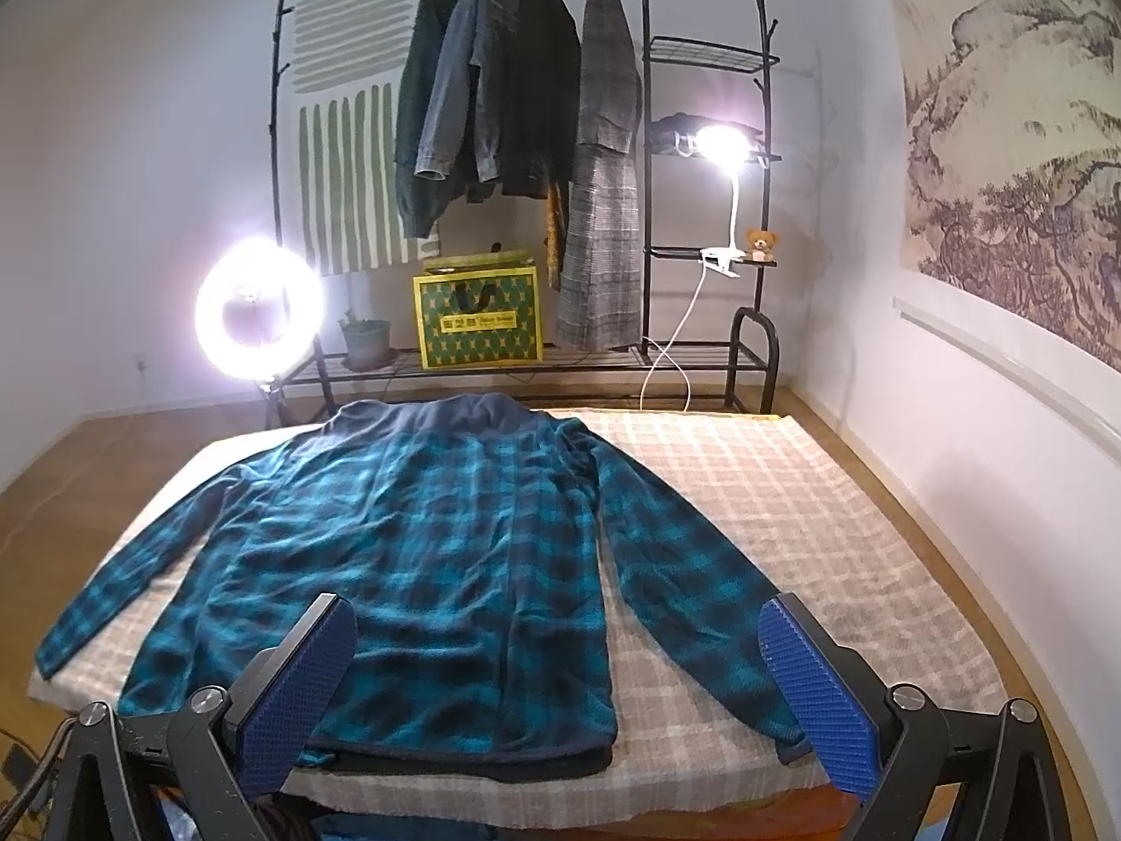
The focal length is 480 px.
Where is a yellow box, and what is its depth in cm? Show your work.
Location: (479, 319)
Edges: (417, 323), (540, 313)
Size in pixels = √((540 − 417)² + (323 − 313)²) = 123 px
Actual size ≈ 32.6 cm
Distance from the camera = focal length × actual size / size in pixels = 480 × 32.6 / 123 = 127.2 cm
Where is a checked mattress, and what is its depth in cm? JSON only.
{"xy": [770, 502], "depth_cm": 58.9}
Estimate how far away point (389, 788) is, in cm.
27.4
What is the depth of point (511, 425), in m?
0.723
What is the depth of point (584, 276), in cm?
101.5
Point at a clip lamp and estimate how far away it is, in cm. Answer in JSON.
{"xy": [720, 148], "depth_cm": 83.2}
